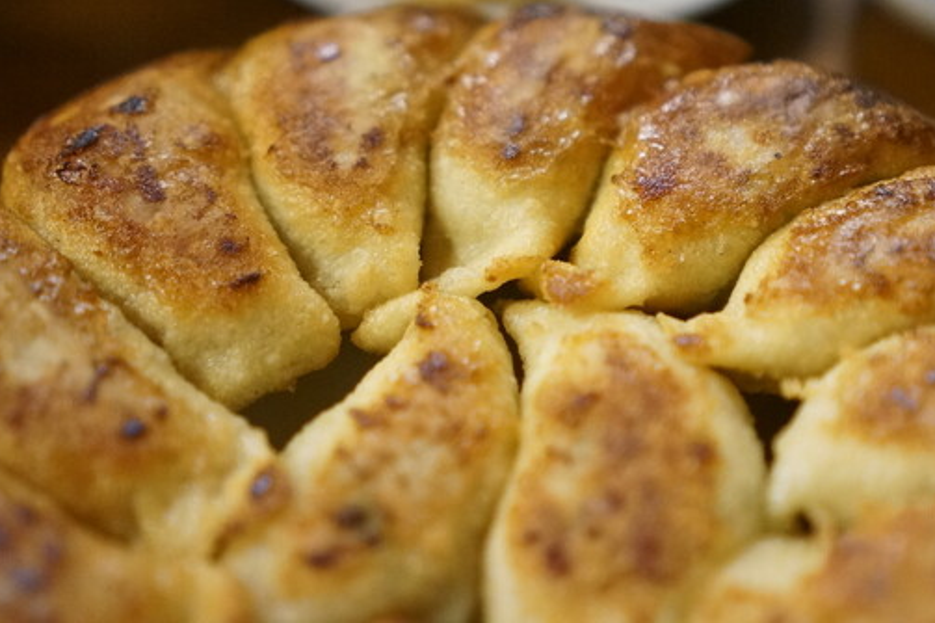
- Let me know the depth of the pan-fried dumpling at pixel (731, 181).
- 342 mm.
- Let me know the depth of the spot at (800, 237).
- 334 mm.
- Let me know the depth of the spot at (645, 450).
- 314 mm.
- Let me know the depth of the spot at (149, 106).
- 355 mm.
- Let me know the depth of the spot at (64, 235).
- 338 mm.
- Straight-line distance, the spot at (149, 106) to the pan-fried dumpling at pixel (731, 181)?
- 100 mm.
- Give me the direct distance from the spot at (645, 450) to the spot at (64, 235).
- 101 mm.
